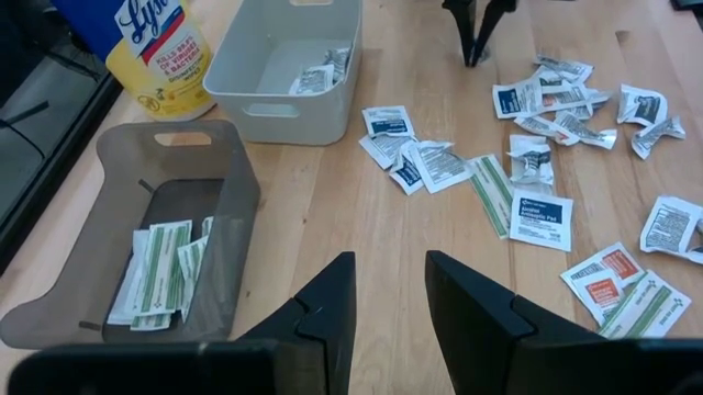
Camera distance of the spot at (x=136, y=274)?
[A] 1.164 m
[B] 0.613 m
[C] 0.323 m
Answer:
[C] 0.323 m
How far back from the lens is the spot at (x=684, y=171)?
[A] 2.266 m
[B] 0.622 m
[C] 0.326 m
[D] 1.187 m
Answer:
[C] 0.326 m
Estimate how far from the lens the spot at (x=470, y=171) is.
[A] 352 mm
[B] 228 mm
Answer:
[A] 352 mm
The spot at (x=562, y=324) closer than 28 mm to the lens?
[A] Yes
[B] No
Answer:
[B] No
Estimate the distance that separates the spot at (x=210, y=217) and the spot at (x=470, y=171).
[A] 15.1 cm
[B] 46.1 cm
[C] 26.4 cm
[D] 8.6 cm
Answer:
[C] 26.4 cm
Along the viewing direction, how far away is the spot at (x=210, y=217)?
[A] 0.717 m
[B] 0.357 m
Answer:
[B] 0.357 m
